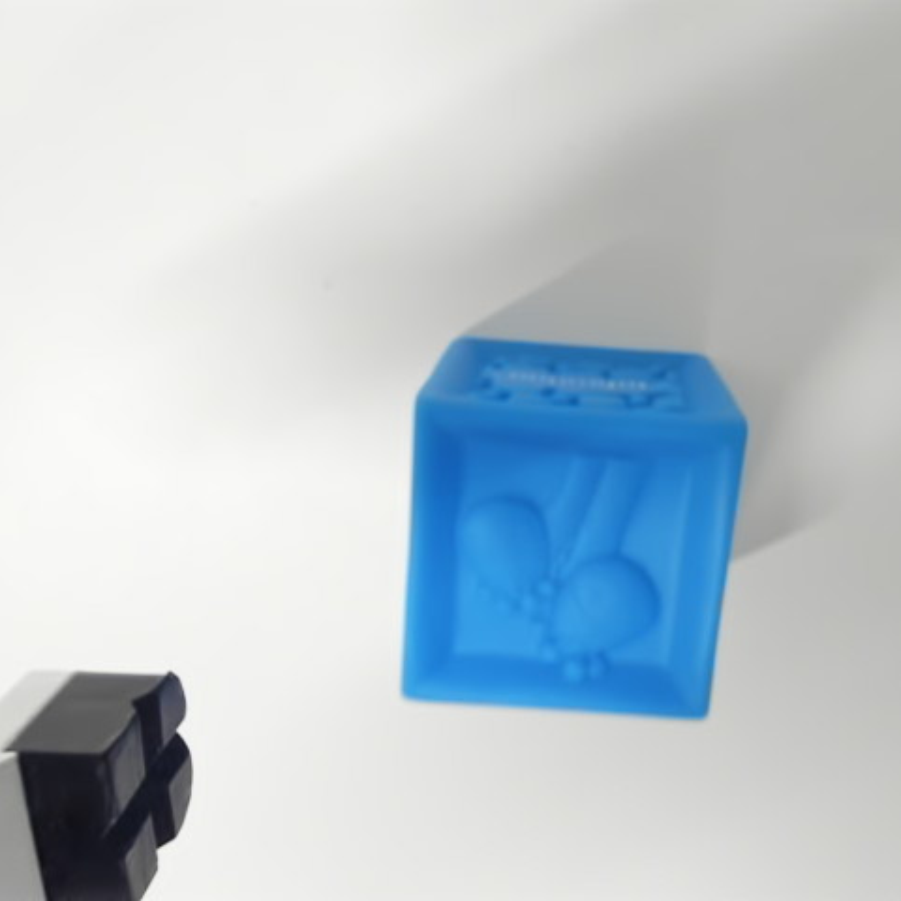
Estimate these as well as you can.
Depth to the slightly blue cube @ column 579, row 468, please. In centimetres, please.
15.4
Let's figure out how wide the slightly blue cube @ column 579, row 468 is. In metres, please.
0.052
